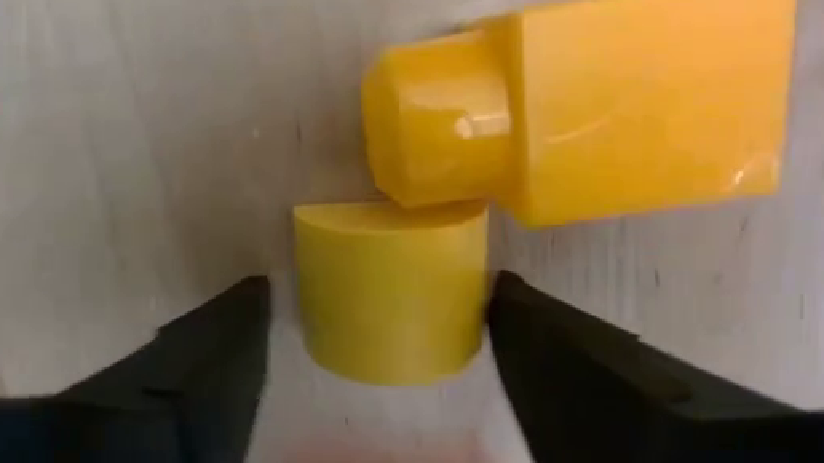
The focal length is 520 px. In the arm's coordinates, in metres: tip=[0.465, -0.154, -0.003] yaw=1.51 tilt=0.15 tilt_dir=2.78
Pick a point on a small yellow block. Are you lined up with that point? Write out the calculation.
Small yellow block: pixel (387, 297)
Going straight down, the gripper lands at: (388, 291)
Error right in the image ≈ -0.005 m
Error up in the image ≈ 0.009 m
Image right, in the arm's axes = (cos(yaw), sin(yaw)) = (cos(1.51), sin(1.51)) = (0.061, 0.998)
Image up, in the arm's axes = (-sin(yaw), cos(yaw)) = (-0.998, 0.061)
Move = error right × image right + error up × image up = -0.005 × (0.061, 0.998) + 0.009 × (-0.998, 0.061) = (-0.009, -0.004) m
Target = tip + move = (0.465, -0.154) + (-0.009, -0.004) = (0.456, -0.158) m
Length of the move = √((-0.009)² + (-0.004)²) = 0.010 m
Lined up (within 0.02 m)? 0.010 < 0.02, so yes
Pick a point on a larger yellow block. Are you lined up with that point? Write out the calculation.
Larger yellow block: pixel (639, 91)
Going straight down, the gripper lands at: (388, 291)
Error right in the image ≈ 0.027 m
Error up in the image ≈ 0.042 m
Image right, in the arm's axes = (cos(yaw), sin(yaw)) = (cos(1.51), sin(1.51)) = (0.061, 0.998)
Image up, in the arm's axes = (-sin(yaw), cos(yaw)) = (-0.998, 0.061)
Move = error right × image right + error up × image up = 0.027 × (0.061, 0.998) + 0.042 × (-0.998, 0.061) = (-0.040, 0.030) m
Target = tip + move = (0.465, -0.154) + (-0.040, 0.030) = (0.425, -0.124) m
Length of the move = √((-0.040)² + 0.030²) = 0.050 m
Lined up (within 0.02 m)? 0.050 ≥ 0.02, so no
